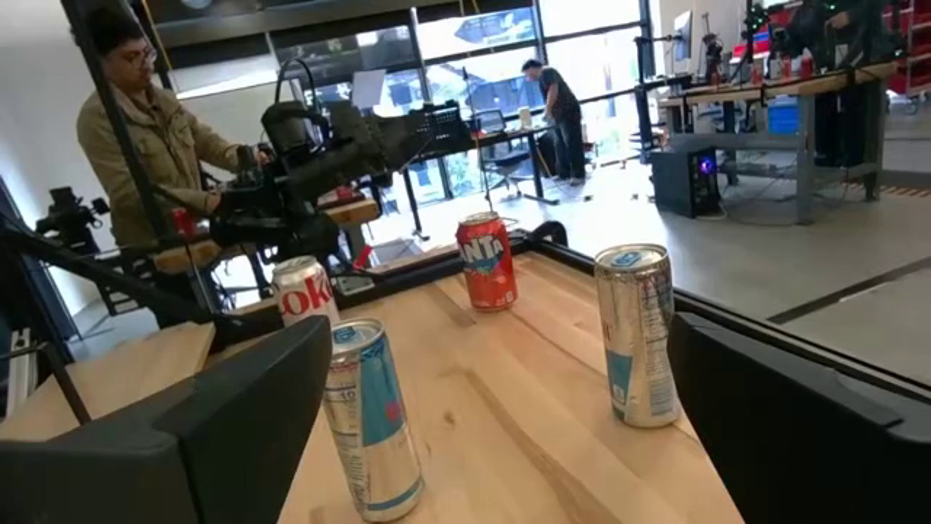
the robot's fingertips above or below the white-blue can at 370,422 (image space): above
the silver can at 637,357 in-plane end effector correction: 11.5 centimeters to the right, then 12.8 centimeters down
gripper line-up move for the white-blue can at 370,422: 7.1 centimeters to the left, then 14.4 centimeters down
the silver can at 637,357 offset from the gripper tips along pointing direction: 20.1 centimeters
